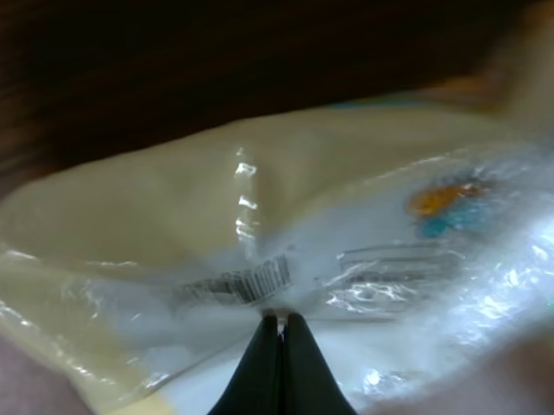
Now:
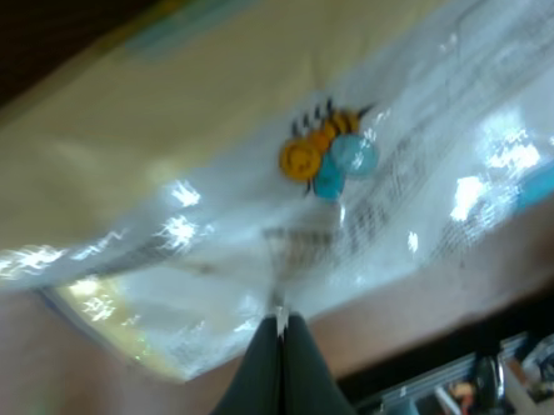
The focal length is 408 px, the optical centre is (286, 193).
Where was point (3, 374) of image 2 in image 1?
out of view
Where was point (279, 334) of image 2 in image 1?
on the gripper
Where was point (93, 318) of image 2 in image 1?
out of view
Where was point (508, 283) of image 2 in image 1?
out of view
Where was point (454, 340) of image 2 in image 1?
out of view
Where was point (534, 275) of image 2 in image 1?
out of view
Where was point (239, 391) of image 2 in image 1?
on the gripper
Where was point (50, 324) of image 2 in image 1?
out of view
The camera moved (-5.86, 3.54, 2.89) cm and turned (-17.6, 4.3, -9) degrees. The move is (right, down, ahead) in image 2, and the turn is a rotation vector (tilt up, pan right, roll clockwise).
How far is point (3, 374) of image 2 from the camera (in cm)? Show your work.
Match in image 1: out of view, so can't triangulate
Depth ≈ 16.5 cm
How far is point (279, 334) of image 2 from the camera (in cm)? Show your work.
Match in image 1: it moves with the camera, so can't triangulate
Depth ≈ 8.5 cm
